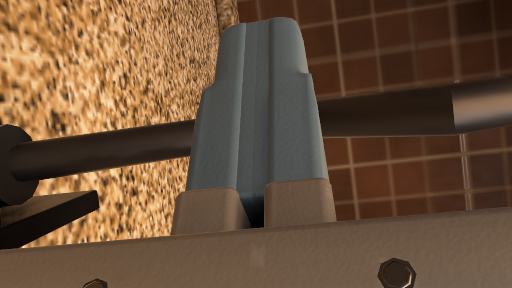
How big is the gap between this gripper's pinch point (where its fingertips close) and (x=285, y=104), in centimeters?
3.8

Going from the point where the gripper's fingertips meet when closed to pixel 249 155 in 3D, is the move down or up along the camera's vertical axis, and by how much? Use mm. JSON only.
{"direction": "down", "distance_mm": 21}

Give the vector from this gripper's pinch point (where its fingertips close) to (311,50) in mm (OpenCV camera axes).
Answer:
(87, -135, 641)

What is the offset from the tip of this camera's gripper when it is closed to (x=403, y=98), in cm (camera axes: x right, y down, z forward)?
(4.3, 0.4, 2.1)

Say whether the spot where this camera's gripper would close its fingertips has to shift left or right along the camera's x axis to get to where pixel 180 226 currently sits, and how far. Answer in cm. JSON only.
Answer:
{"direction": "left", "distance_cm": 1.7}

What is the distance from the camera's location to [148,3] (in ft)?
1.391

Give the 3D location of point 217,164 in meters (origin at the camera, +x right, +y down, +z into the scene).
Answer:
(-0.007, 0.004, 0.087)

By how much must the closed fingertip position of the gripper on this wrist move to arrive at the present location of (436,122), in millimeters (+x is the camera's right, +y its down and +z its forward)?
(50, 12, 12)

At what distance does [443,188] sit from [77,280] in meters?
0.767

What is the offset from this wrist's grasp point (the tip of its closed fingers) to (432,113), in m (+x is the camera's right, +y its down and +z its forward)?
(0.049, 0.010, 0.012)

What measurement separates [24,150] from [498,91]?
0.505ft

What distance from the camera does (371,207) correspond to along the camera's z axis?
782 millimetres

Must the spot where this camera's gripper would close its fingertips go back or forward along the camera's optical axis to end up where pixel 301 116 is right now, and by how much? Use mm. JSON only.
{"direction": "back", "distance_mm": 39}

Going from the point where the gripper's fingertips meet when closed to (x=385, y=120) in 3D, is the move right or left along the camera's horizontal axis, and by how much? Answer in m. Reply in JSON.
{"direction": "right", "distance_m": 0.039}

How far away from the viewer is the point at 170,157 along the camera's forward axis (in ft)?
0.572

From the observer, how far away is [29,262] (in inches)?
2.93

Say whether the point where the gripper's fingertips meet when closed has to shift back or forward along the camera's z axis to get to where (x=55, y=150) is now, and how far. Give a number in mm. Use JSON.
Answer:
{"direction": "forward", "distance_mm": 31}

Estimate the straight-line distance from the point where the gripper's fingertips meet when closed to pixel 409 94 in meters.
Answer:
0.049

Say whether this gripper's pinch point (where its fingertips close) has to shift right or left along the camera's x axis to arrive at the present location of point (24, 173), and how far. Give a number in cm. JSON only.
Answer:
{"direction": "left", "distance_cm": 8.3}
